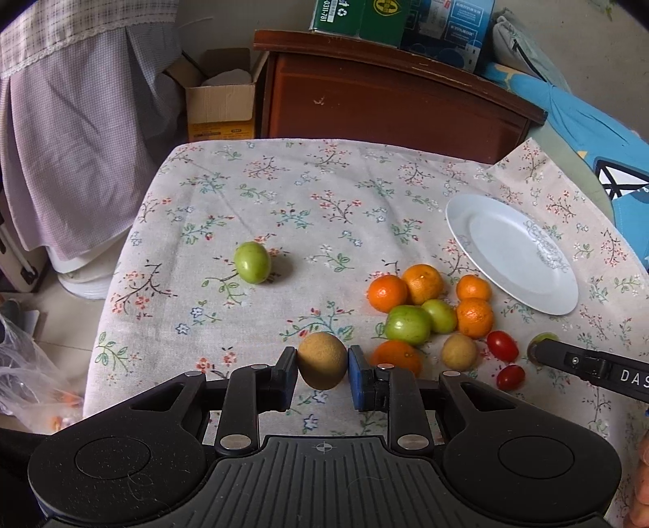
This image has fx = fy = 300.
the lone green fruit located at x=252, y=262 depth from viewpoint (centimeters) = 21.7
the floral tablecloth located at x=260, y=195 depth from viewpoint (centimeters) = 31.1
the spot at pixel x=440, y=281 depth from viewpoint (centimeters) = 23.0
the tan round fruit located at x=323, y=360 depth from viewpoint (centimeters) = 13.8
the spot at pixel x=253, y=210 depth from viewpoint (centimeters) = 29.1
